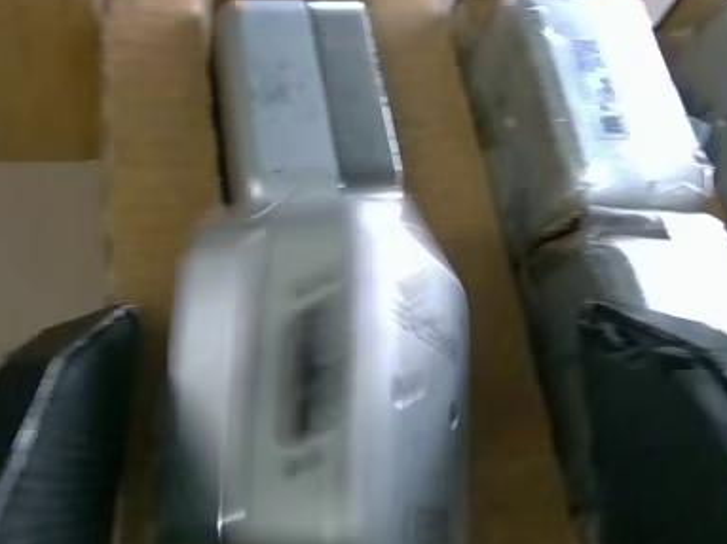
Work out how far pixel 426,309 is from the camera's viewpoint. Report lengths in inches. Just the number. 3.6
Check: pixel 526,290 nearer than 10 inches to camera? Yes
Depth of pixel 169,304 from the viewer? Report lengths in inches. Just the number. 4.1
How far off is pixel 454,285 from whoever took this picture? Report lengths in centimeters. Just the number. 10.0
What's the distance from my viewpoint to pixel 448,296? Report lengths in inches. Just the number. 3.9
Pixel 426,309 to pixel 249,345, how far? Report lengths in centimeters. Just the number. 2.2
